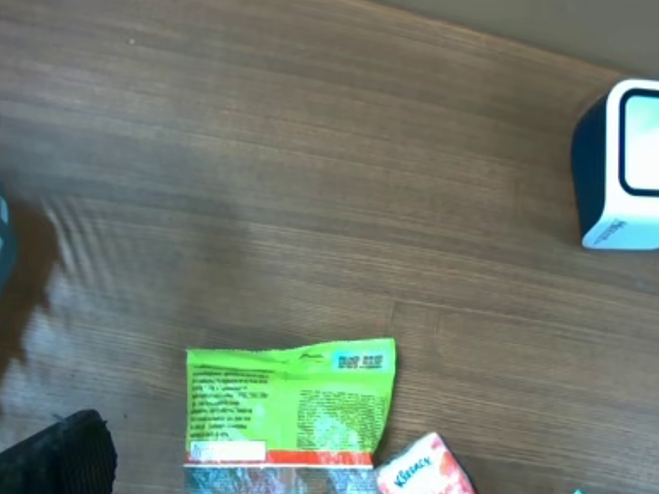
Which side of the gripper, from the camera's view, would an incorrect description put the white barcode scanner at <637, 140> on, right or left?
Answer:
left
If you push the white barcode scanner at <637, 140> sideways from its left side, as seen from the camera, does it move away from the gripper or toward the gripper?
Answer:
away from the gripper
